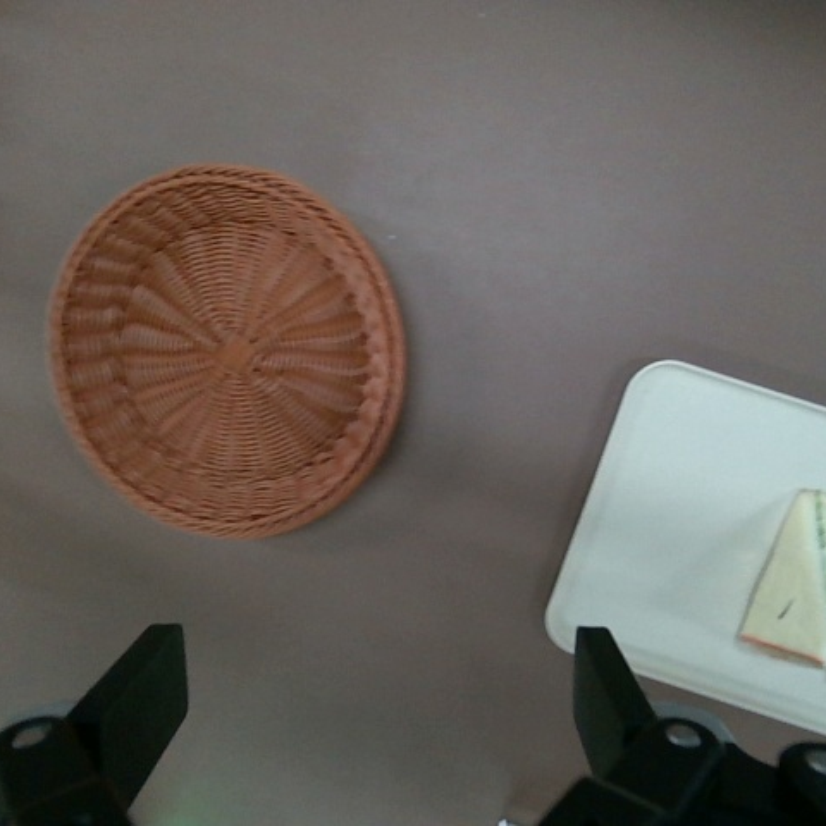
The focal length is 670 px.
[request] If the gripper moves 0.66 m in the direction it points, is it still short of the basket near 226,334, or not?
[reply] No
[request] To center the gripper on the basket near 226,334, go left or right?
[reply] Left
[request] Which way, up or down in the wrist camera picture, should the jaws move so they point straight at the basket near 226,334?
[reply] Up
